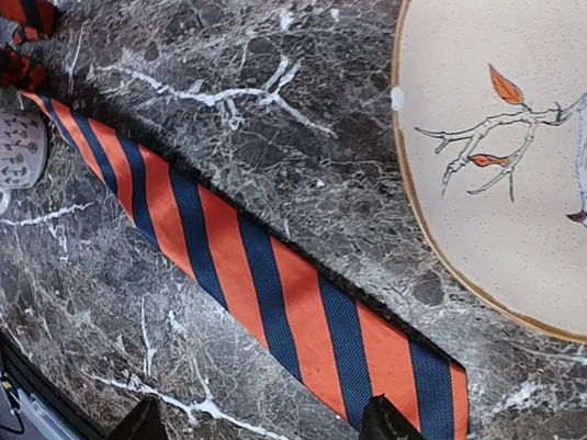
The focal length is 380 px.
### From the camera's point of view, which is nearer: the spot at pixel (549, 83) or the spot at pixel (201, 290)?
The spot at pixel (549, 83).

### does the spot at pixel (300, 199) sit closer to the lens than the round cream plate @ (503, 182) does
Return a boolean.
False

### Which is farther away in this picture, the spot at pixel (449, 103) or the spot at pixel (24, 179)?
The spot at pixel (24, 179).

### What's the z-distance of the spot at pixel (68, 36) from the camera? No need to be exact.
306 millimeters.

